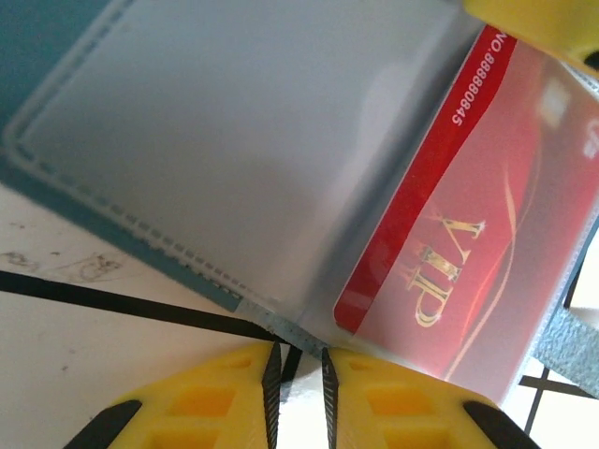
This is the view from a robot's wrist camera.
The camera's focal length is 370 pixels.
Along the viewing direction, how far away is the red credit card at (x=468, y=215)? Approximately 0.088 meters.
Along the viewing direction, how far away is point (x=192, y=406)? Approximately 0.069 meters.
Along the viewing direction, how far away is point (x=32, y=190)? Approximately 0.071 meters.
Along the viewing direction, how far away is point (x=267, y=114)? Approximately 0.085 meters.
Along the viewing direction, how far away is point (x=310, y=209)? Approximately 0.089 meters.
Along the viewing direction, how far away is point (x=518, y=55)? Approximately 0.087 meters.
